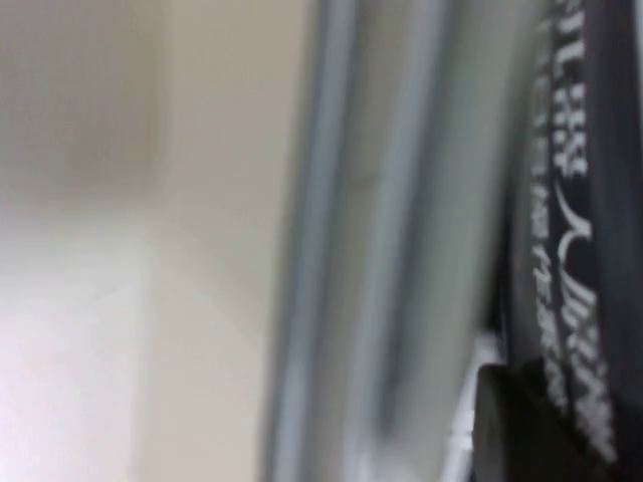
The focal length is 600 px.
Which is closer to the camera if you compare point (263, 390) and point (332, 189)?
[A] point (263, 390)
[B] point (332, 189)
B
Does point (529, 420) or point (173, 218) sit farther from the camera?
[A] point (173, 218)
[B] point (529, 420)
A
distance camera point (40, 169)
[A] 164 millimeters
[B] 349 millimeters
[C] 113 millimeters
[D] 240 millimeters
C
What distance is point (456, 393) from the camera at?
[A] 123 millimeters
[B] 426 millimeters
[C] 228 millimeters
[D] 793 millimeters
A
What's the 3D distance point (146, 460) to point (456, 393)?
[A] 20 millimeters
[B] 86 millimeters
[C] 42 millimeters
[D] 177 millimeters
B
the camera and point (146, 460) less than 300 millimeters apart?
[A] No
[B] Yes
B
